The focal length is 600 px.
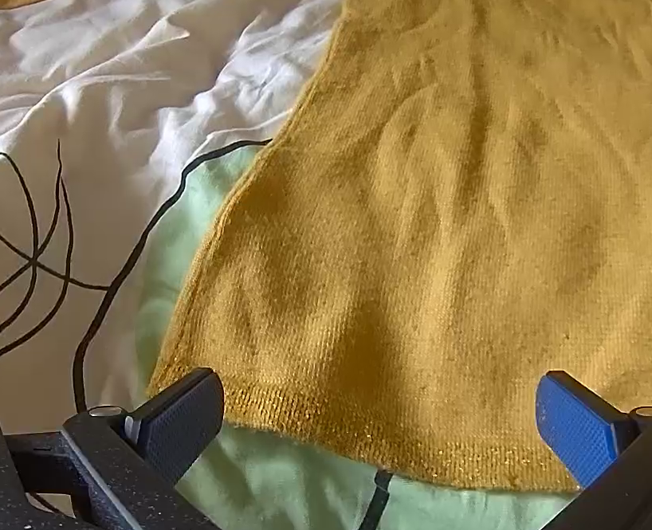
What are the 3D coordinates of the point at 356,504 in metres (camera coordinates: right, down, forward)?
(0.009, 0.075, 0.175)

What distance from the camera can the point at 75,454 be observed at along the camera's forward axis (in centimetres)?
8.6

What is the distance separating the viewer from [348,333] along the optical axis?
208 mm

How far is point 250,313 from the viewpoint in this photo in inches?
8.30

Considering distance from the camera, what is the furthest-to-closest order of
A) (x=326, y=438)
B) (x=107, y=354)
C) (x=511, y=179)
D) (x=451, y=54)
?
(x=451, y=54), (x=511, y=179), (x=107, y=354), (x=326, y=438)

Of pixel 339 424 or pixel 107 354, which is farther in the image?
pixel 107 354

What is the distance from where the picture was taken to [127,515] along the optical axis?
0.071m

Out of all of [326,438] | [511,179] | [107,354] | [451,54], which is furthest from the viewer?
[451,54]

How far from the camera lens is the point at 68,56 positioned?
0.320 metres

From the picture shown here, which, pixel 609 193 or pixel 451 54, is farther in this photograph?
pixel 451 54

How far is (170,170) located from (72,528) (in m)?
0.211

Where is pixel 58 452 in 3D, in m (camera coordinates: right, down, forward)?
(-0.046, 0.032, 0.090)

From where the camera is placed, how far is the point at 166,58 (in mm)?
298

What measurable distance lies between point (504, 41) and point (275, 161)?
0.495 feet

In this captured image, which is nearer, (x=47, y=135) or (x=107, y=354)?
(x=107, y=354)

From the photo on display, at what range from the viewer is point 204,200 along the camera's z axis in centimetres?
24.4

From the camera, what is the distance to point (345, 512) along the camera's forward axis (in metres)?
0.174

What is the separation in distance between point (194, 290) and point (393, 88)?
13.9cm

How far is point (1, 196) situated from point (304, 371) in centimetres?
14.5

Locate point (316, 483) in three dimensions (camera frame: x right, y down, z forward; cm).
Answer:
(-0.4, 6.9, 18.0)

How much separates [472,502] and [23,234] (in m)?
0.197

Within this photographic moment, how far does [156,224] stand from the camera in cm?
24.7

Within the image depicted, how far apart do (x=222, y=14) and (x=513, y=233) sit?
213 mm
